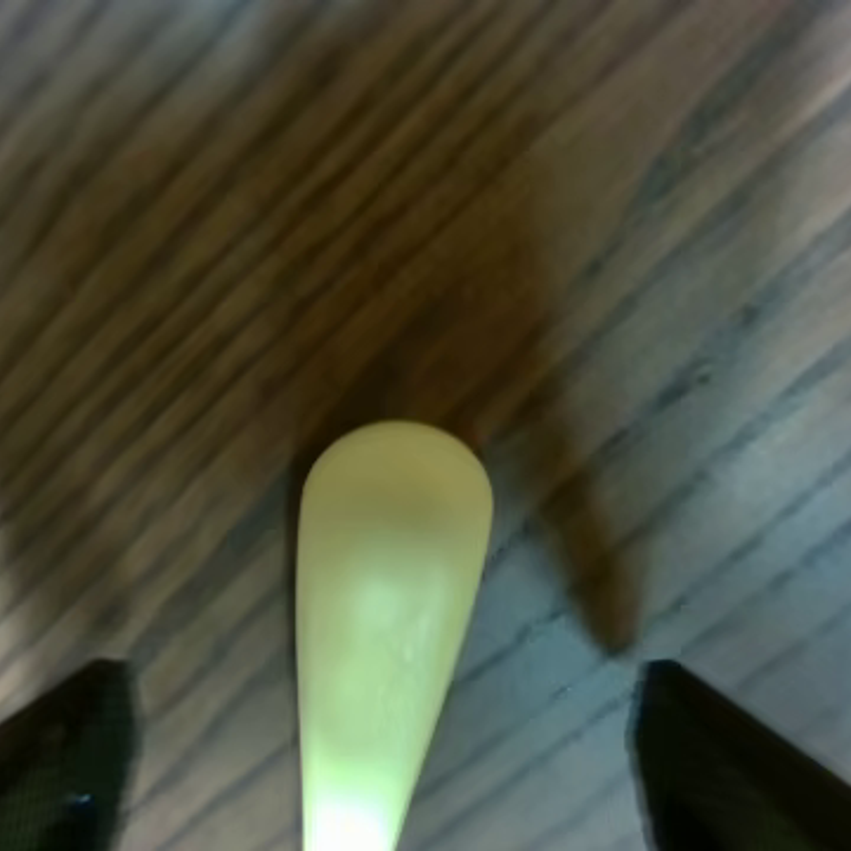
[request] Find the gripper displacement, left-right and up-down in the camera view, that aligns it with the yellow plastic utensil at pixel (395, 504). I need it in mm. Count right and up as positive.
[reply] +3, +27
